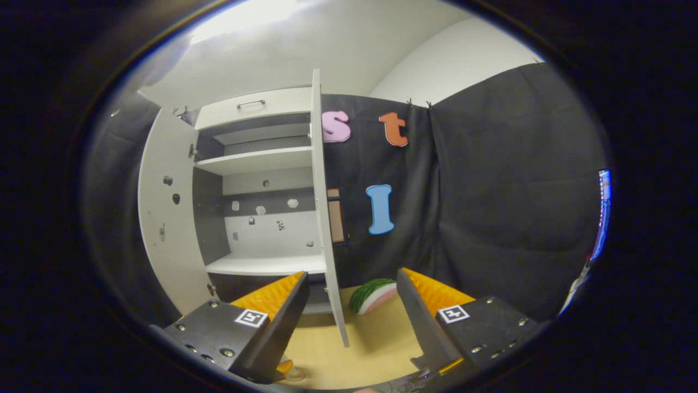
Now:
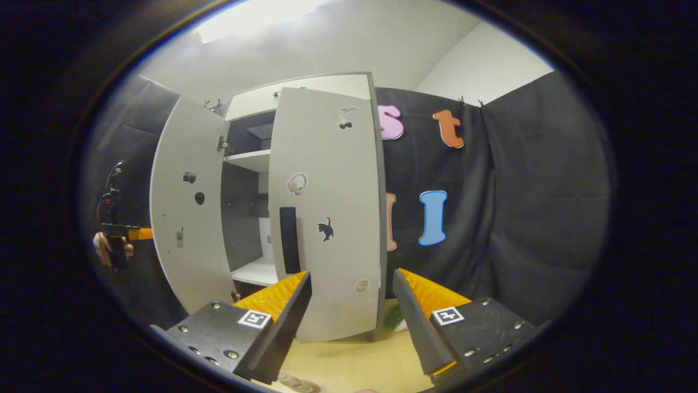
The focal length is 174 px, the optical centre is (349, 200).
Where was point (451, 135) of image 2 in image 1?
[395, 135]
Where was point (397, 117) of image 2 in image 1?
[345, 121]
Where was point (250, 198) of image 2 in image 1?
[216, 199]
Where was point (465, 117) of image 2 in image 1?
[412, 118]
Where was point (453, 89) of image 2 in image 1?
[403, 92]
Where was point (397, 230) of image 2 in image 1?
[347, 222]
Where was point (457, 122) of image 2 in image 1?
[402, 123]
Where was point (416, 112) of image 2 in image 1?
[364, 116]
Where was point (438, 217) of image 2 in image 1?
[385, 209]
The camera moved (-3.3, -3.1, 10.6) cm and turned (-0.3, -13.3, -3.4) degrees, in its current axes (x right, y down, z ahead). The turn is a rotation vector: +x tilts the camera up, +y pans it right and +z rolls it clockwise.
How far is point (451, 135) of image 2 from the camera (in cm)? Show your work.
In image 1: (395, 135)
Lens distortion: too large to triangulate
Depth by eye ≈ 80.9 cm
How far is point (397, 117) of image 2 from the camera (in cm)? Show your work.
In image 1: (345, 121)
Lens distortion: too large to triangulate
Depth by eye ≈ 80.7 cm
